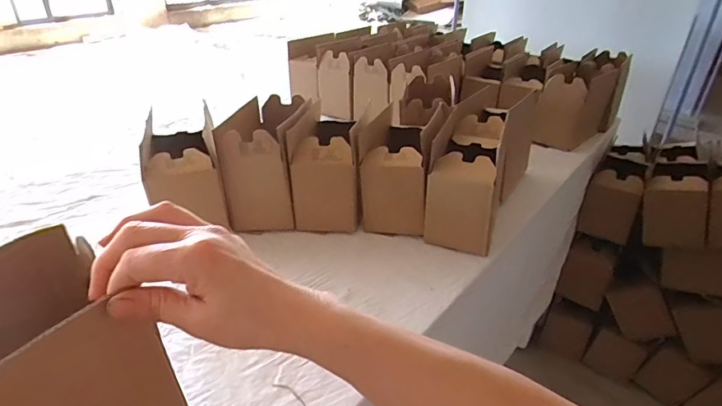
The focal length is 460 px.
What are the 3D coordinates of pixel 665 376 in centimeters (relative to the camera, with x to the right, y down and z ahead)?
(83.9, 47.7, 126.9)

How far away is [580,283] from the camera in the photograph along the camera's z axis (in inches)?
52.60

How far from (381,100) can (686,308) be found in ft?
3.113

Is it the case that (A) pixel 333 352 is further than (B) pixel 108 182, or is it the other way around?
(B) pixel 108 182

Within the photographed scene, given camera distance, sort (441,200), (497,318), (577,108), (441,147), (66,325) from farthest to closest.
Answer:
(497,318) > (577,108) > (441,147) > (441,200) > (66,325)

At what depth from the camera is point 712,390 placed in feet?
3.923

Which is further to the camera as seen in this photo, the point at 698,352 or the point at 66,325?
the point at 698,352

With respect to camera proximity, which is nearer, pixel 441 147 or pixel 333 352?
pixel 333 352

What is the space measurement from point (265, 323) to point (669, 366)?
1374 millimetres

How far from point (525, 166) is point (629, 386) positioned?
77.9 centimetres

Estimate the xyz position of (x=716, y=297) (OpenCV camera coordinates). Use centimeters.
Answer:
(85.3, 22.8, 110.4)

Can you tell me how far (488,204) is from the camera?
72.1cm

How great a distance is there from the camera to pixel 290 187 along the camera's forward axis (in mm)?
774

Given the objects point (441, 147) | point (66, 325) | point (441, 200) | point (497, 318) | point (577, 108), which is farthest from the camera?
point (497, 318)

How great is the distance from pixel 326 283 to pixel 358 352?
394 mm

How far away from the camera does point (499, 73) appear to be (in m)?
1.294

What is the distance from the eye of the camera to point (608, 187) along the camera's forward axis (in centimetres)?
120.1

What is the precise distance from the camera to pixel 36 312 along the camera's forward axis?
1.126ft

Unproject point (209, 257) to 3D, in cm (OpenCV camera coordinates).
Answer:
(-9.1, 3.3, 27.6)

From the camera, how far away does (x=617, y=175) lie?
48.31 inches

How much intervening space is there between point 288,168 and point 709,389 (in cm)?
124.5

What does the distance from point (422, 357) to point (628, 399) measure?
1378mm

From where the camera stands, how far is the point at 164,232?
0.294 m
